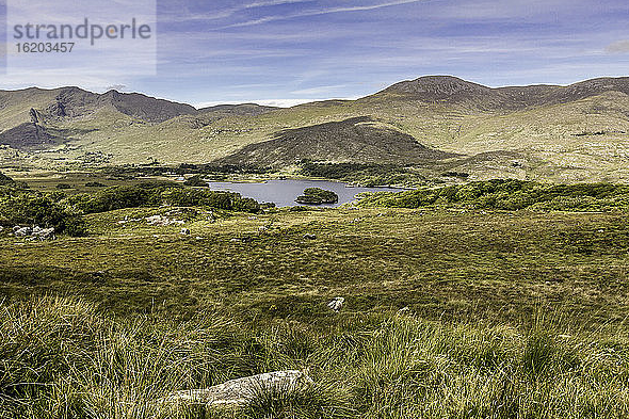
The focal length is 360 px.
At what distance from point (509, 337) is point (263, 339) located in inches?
142

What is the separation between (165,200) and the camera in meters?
62.5

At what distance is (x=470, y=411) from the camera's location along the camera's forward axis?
320 cm

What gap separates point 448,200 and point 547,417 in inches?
2764

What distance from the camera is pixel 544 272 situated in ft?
55.4

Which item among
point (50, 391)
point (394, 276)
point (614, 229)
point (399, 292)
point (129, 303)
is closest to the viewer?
point (50, 391)

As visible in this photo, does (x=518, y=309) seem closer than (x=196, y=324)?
No

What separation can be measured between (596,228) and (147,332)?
30.4 meters

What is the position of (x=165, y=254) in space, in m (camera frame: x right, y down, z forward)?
(-8.72, 2.64, 21.07)

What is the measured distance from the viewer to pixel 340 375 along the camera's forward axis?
14.1 feet

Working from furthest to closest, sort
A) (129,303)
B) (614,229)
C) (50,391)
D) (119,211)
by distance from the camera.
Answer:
(119,211), (614,229), (129,303), (50,391)

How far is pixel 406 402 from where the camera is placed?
11.5ft

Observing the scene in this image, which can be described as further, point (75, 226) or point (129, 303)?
point (75, 226)

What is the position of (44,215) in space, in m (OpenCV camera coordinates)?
(-26.93, 0.66, 35.83)

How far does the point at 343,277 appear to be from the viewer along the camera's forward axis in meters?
16.8

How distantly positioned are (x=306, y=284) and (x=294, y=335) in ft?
32.4

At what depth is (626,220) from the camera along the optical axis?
28098 millimetres

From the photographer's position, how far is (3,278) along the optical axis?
12.3 meters

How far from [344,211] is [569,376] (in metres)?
54.6

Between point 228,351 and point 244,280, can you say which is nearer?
point 228,351

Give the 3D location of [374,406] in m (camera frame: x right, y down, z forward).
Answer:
(0.59, 1.95, 3.54)

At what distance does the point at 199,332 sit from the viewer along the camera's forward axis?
4665 mm

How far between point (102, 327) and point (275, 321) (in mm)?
5683
